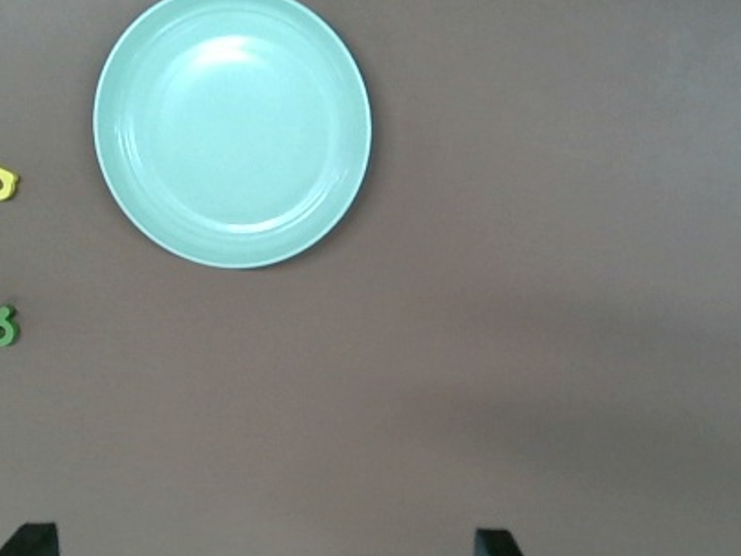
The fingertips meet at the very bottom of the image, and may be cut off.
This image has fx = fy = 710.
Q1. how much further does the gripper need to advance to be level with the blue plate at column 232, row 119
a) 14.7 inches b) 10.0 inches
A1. a

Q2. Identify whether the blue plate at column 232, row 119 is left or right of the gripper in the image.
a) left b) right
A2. a

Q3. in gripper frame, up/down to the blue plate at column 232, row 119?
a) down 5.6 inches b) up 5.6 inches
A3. b

